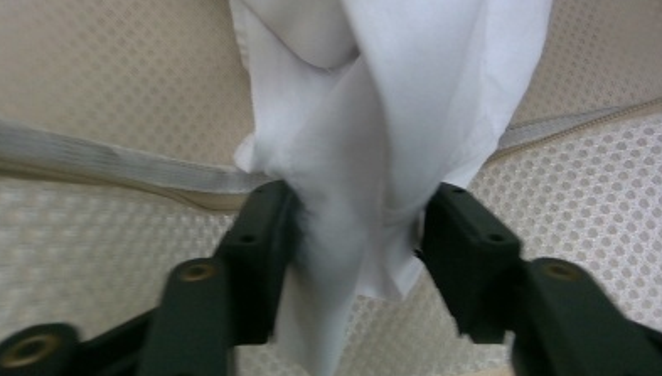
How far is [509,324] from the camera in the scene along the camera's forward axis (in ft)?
0.230

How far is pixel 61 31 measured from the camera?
105 mm

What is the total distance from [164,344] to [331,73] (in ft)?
0.259

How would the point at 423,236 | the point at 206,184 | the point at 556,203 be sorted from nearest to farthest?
the point at 423,236 < the point at 206,184 < the point at 556,203

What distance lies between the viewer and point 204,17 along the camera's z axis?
118mm

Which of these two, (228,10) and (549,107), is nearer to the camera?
(228,10)

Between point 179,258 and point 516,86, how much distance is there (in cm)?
12.2

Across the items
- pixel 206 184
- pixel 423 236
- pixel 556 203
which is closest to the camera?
pixel 423 236

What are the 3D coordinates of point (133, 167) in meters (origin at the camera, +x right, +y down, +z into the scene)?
(-0.060, -0.006, 0.108)

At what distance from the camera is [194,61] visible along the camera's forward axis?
0.380 feet

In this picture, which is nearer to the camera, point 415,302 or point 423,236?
point 423,236

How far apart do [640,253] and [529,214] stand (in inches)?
2.51

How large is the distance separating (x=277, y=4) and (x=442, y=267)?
82mm

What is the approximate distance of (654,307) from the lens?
162mm

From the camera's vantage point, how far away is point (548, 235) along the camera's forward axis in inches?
5.82

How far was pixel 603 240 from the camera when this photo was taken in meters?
0.157

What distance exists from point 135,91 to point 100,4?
0.028 m

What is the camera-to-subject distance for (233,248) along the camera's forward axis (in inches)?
2.64

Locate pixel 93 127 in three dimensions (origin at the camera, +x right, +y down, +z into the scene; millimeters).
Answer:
(-71, -18, 106)

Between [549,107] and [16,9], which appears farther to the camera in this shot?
[549,107]

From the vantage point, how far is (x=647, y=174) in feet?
0.541

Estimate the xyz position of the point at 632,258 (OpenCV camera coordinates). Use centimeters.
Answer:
(13.1, 3.1, 16.1)

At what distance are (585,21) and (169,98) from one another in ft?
0.570
